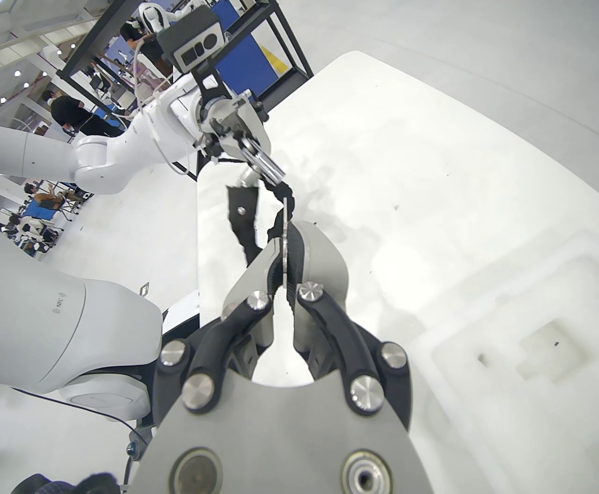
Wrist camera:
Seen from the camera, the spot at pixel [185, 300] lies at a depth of 0.90 m.
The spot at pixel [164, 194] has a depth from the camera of 2.64 m.
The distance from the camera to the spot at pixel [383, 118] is 0.41 m.
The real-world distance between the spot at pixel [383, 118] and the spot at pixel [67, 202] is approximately 7.03 m.
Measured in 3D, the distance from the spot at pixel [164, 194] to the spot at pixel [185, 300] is 2.20 m.
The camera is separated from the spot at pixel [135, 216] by 2.84 m.
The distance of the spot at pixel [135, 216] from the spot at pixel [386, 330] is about 3.38 m.
